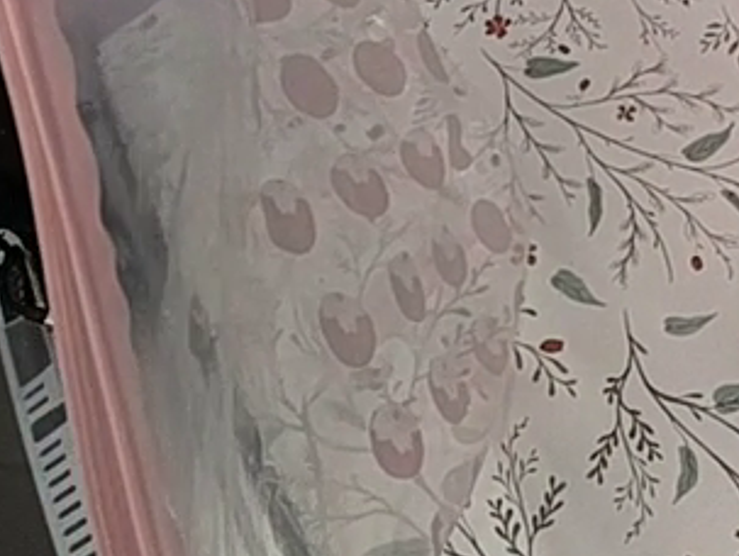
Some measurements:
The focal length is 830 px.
Is the separation between pixel column 179, row 532 and the camera under 2.6 in? Answer yes or no.
Answer: No.
Tell me the distance from the viewpoint to pixel column 647, row 186.
Answer: 16.7 in.
Give me the depth of pixel column 35, row 457.
Answer: 18.8 in.
Camera-wise, pixel column 523, row 403 or pixel column 547, row 86, which is closer?
Answer: Pixel column 523, row 403.
Say which is more distant from the camera: pixel column 62, row 269 or pixel column 69, row 506.
Answer: Pixel column 69, row 506.
Pixel column 647, row 186 and pixel column 69, row 506: distance?
Answer: 14.6 in.
